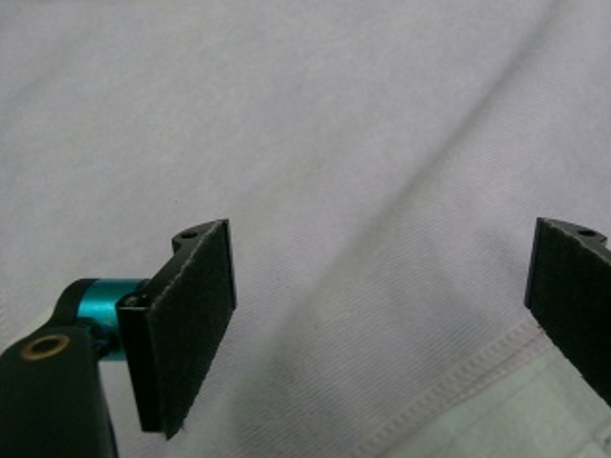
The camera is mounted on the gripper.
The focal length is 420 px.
Input: Distance of the spot at pixel (489, 367) from camera < 70 mm?
Output: No
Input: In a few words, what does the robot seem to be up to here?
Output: Possibly about to handle some fabric.
Input: Looking at this photo, what's the depth of the spot at pixel (176, 228)?
Output: About 166 mm
Input: What depth would a depth sensor at the camera report for the towel near (316, 144)?
Output: About 181 mm
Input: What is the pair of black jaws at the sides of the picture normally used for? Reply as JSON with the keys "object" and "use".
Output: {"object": "gripper jaws", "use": "grasping and holding things"}
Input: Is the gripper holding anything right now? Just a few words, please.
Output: No, nothing between its jaws.
Input: Estimate the distance between the camera and the spot at pixel (155, 69).
Output: About 227 mm
